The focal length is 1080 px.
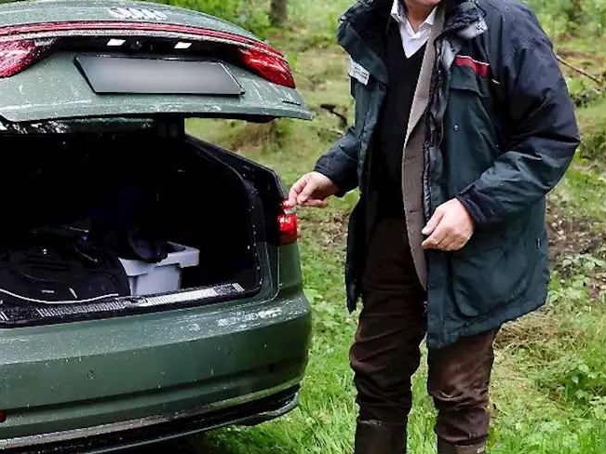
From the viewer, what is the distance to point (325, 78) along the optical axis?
42.9 feet

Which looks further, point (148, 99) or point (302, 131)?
point (302, 131)

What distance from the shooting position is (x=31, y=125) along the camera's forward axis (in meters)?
3.97

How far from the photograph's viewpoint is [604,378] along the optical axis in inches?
182

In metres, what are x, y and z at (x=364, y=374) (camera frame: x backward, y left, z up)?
(-3.42, -0.19, -0.47)

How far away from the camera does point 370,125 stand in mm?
3158

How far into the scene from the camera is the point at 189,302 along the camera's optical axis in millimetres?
3344

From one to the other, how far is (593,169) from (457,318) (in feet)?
19.2

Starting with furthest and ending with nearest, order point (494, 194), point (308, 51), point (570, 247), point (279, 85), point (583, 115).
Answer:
point (308, 51) > point (583, 115) > point (570, 247) > point (279, 85) > point (494, 194)

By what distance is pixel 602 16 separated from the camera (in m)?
21.7

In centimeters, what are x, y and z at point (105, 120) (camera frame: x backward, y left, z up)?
(-413, 76, 41)

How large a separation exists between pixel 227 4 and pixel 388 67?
356 inches

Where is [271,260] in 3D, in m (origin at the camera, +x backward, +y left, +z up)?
(-3.63, 0.11, -0.11)

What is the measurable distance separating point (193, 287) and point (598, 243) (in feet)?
11.3

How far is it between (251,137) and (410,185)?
6.27 meters

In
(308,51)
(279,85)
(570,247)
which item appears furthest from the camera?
(308,51)

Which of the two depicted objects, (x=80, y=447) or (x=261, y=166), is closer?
(x=80, y=447)

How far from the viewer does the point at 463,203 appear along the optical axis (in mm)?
2872

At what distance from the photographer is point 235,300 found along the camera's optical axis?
3.48 m

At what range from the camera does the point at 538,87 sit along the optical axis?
2869 millimetres

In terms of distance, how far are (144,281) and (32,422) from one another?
961 millimetres

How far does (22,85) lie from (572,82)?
9.11 m

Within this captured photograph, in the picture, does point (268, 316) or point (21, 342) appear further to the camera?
point (268, 316)
